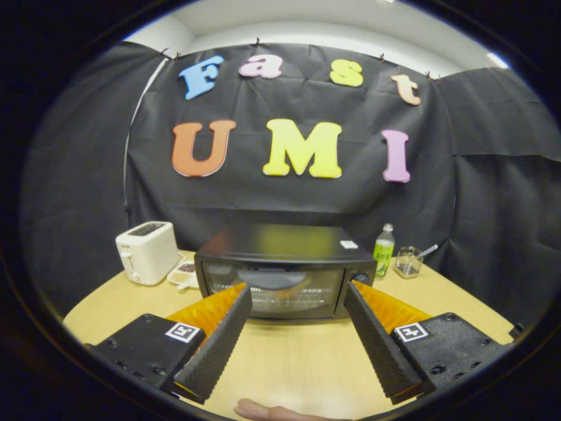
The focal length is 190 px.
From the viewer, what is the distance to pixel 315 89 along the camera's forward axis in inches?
30.65

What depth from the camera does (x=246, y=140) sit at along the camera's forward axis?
2.657ft

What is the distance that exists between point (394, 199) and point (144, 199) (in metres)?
1.31

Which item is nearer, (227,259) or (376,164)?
(227,259)

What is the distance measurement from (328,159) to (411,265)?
622 millimetres

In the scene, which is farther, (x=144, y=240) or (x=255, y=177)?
(x=255, y=177)

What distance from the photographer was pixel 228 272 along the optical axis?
0.985 ft

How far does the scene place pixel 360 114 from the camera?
790 mm

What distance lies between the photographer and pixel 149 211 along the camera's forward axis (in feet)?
2.72

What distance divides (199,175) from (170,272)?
521mm

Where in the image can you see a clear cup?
(408,261)

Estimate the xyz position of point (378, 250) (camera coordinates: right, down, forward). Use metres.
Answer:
(0.308, 0.146, 0.527)

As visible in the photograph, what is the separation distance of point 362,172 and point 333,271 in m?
0.67

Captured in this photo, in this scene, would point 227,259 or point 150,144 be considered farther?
point 150,144

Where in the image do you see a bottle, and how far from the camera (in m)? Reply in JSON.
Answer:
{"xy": [383, 250], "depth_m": 0.514}

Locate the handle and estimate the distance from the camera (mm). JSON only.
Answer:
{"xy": [271, 278], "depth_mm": 289}

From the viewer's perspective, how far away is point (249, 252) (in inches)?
12.85

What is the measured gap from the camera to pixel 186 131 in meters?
0.80

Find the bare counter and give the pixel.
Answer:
(295, 356)

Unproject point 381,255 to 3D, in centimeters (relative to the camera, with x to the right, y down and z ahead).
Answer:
(31.7, 16.3, 51.7)

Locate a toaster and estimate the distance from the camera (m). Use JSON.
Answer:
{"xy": [146, 251], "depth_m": 0.421}

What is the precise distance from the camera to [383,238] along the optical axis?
0.52 m
